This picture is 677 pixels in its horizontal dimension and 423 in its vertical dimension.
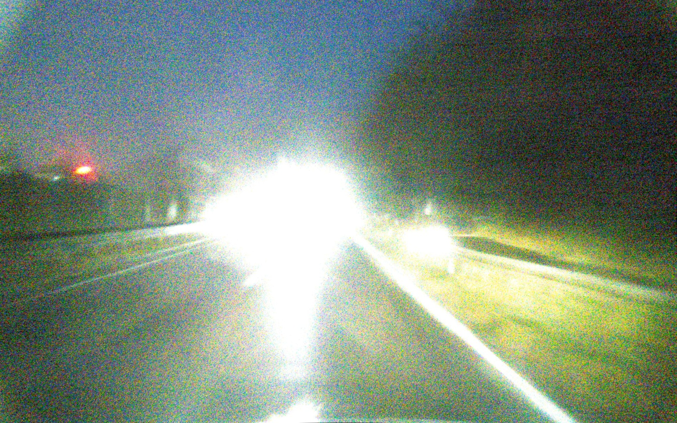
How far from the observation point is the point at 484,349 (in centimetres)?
646

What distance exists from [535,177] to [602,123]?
4085 millimetres

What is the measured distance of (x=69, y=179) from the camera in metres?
16.0

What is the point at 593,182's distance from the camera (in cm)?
1378

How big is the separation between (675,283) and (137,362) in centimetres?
638

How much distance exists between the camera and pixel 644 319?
655 centimetres

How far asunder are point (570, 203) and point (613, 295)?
5968 millimetres

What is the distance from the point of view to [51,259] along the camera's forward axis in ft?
48.4

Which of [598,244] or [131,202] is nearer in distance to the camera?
[598,244]

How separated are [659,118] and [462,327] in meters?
9.04

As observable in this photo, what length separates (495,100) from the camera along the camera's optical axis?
23640mm

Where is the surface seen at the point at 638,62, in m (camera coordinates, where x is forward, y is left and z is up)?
(12.11, -6.26, 2.95)

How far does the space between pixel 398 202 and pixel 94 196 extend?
43.7ft

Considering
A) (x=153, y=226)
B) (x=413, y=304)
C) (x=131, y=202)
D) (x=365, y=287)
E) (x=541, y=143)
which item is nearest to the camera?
(x=413, y=304)

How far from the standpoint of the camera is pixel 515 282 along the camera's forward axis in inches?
397

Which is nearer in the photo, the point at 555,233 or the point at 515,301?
the point at 515,301

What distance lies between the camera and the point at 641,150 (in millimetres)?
13254

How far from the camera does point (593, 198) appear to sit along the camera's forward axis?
12.0 metres

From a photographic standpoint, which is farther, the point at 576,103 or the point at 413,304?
the point at 576,103

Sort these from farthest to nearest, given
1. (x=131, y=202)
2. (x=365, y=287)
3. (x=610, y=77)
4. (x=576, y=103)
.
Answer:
(x=131, y=202) → (x=576, y=103) → (x=610, y=77) → (x=365, y=287)

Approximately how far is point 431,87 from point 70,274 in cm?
2080

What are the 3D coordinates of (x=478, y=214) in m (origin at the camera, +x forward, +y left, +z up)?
(17.49, -4.13, -0.19)

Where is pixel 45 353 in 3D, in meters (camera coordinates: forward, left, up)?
(6.05, 3.17, -1.48)
